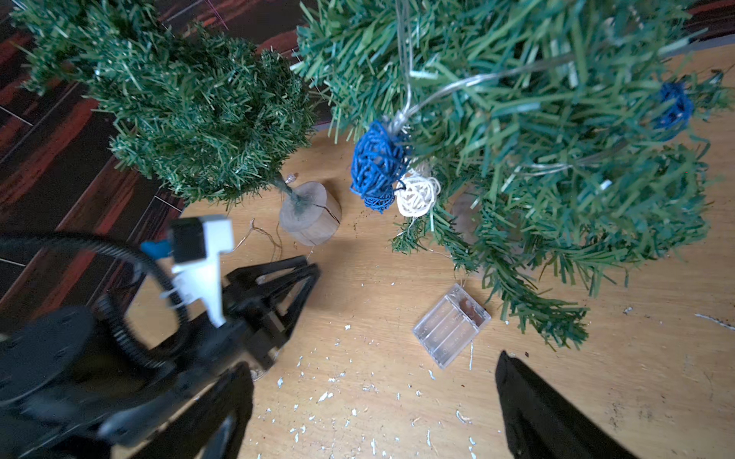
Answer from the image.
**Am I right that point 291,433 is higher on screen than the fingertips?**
No.

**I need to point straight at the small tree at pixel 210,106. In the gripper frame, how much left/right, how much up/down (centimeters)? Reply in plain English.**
In the gripper's frame, pointing the fingers straight at the small tree at pixel 210,106 calls for a shift of 17.6 centimeters to the left and 7.4 centimeters up.

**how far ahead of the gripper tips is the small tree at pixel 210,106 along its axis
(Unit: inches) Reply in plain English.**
The gripper's remaining advance to be level with the small tree at pixel 210,106 is 9.3 inches.

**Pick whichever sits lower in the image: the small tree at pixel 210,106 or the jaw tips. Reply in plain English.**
The jaw tips are lower in the image.

